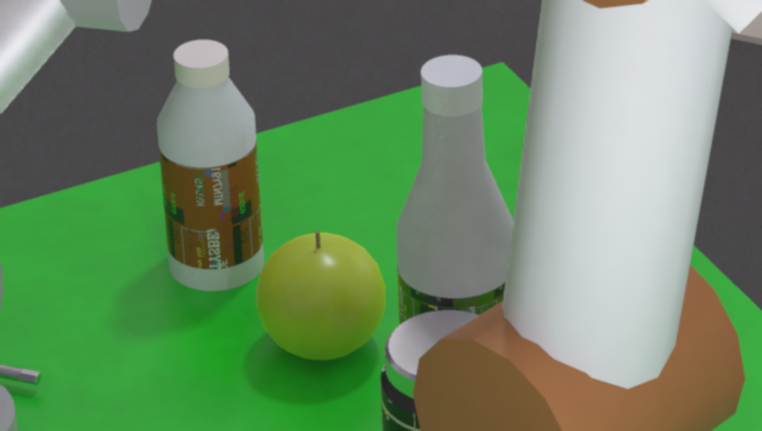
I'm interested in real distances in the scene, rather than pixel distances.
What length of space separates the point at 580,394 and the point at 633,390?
0.029m

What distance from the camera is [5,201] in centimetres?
338.3

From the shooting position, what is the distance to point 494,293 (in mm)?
1586

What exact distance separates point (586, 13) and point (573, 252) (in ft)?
0.404

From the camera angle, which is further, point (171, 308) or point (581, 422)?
point (171, 308)

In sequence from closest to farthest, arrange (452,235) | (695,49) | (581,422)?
(695,49), (581,422), (452,235)

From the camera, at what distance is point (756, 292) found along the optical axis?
126.01 inches

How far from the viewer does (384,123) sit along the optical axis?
6.335 ft

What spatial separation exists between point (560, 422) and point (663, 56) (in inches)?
7.37

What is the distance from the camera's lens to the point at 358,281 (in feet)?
5.572

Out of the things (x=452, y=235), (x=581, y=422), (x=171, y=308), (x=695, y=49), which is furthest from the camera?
(x=171, y=308)

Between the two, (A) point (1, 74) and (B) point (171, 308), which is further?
(B) point (171, 308)

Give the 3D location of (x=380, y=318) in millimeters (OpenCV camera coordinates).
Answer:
(0, 56, 1719)

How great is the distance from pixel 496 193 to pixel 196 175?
0.236 meters

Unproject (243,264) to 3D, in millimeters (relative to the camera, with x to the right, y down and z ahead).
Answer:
(-79, 28, 1786)

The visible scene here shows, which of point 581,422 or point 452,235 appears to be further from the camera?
point 452,235

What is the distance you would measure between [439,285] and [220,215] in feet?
0.731

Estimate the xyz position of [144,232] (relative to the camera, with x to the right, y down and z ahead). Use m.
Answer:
(-0.139, 0.010, 1.841)

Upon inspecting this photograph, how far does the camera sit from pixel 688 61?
127.2cm

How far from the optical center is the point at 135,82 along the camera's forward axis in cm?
357.8

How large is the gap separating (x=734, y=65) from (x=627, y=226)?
2.269 metres

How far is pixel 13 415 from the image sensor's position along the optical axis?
5.408 ft

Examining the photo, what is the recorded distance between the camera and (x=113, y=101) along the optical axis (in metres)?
3.545
